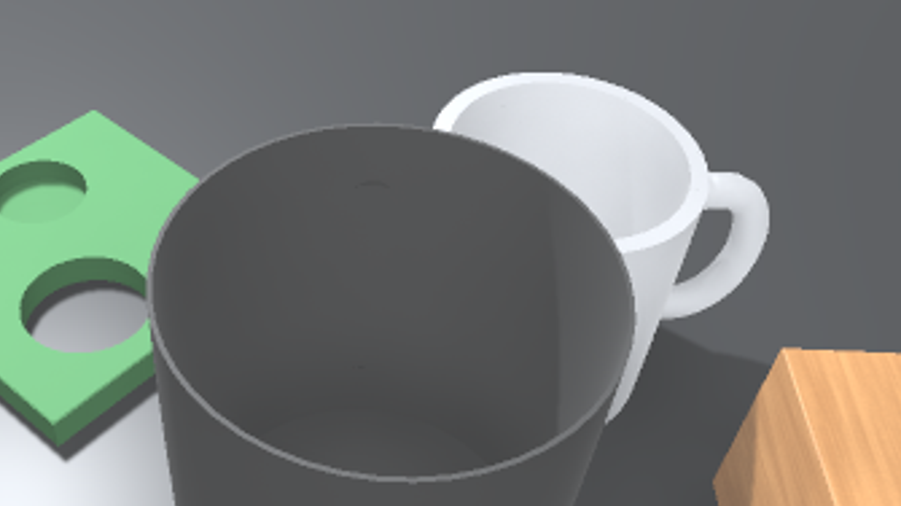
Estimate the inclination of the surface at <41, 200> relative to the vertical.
90°
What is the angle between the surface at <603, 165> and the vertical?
0°
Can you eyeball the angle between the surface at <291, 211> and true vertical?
0°
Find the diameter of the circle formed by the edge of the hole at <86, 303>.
4 centimeters
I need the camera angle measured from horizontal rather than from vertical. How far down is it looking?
44°
